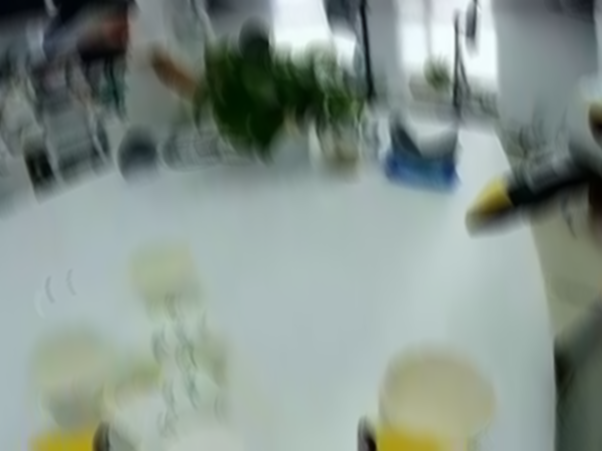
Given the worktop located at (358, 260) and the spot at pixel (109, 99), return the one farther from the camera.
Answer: the spot at pixel (109, 99)
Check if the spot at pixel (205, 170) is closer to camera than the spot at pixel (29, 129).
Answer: yes
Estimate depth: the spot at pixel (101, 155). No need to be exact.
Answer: 277 centimeters
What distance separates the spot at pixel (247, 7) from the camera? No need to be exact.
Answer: 554 centimeters
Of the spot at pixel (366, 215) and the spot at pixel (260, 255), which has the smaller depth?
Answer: the spot at pixel (260, 255)
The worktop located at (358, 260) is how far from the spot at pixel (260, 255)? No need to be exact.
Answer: 13 centimeters
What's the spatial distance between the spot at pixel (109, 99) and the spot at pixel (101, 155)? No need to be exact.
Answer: 150 centimeters
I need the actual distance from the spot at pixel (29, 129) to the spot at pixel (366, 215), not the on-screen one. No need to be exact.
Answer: 380 centimeters
